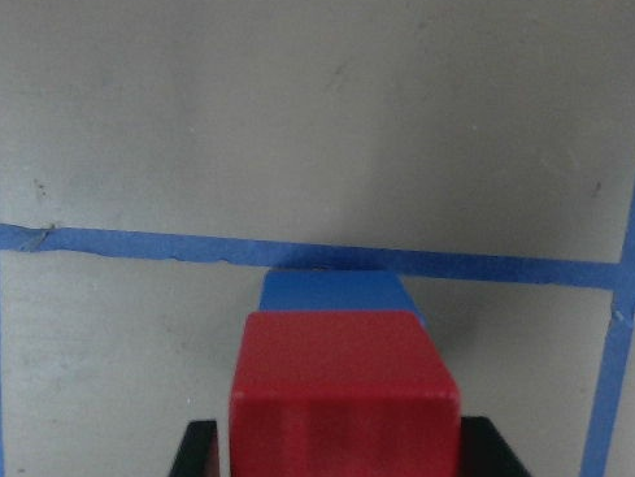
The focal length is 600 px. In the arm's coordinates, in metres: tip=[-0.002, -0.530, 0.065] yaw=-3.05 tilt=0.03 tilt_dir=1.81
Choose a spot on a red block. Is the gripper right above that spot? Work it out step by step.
Red block: pixel (342, 439)
Where the gripper would land: (336, 447)
Offset right in the image ≈ 0.000 m
Offset up in the image ≈ 0.017 m
Image right, in the arm's axes = (cos(yaw), sin(yaw)) = (cos(-3.05), sin(-3.05)) = (-0.996, -0.091)
Image up, in the arm's axes = (-sin(yaw), cos(yaw)) = (0.091, -0.996)
Move = offset right * image right + offset up * image up = 0.000 * (-0.996, -0.091) + 0.017 * (0.091, -0.996) = (0.002, -0.017) m
New position = tip + move = (-0.002, -0.530) + (0.002, -0.017) = (0.000, -0.547) m
Distance to move = sqrt(0.002^2 + (-0.017)^2) = 0.017 m
Lined up (within 0.02 m)? 0.017 < 0.02, so yes
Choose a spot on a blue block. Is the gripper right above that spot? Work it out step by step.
Blue block: pixel (335, 290)
Where the gripper would land: (336, 447)
Offset right in the image ≈ 0.003 m
Offset up in the image ≈ 0.033 m
Image right, in the arm's axes = (cos(yaw), sin(yaw)) = (cos(-3.05), sin(-3.05)) = (-0.996, -0.091)
Image up, in the arm's axes = (-sin(yaw), cos(yaw)) = (0.091, -0.996)
Move = offset right * image right + offset up * image up = 0.003 * (-0.996, -0.091) + 0.033 * (0.091, -0.996) = (0.000, -0.033) m
New position = tip + move = (-0.002, -0.530) + (0.000, -0.033) = (-0.002, -0.563) m
Distance to move = sqrt(0.000^2 + (-0.033)^2) = 0.033 m
Lined up (within 0.02 m)? 0.033 >= 0.02, so no
